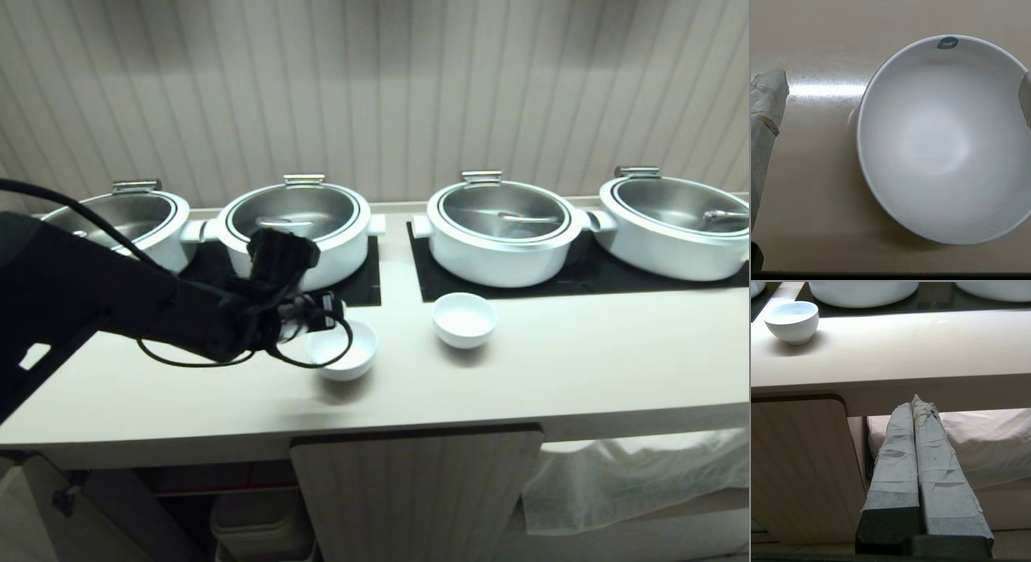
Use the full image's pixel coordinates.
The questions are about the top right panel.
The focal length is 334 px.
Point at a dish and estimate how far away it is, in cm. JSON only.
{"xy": [947, 142], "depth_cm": 23.1}
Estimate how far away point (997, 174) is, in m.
0.205
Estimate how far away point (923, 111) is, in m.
0.233
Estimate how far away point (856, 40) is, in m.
0.249
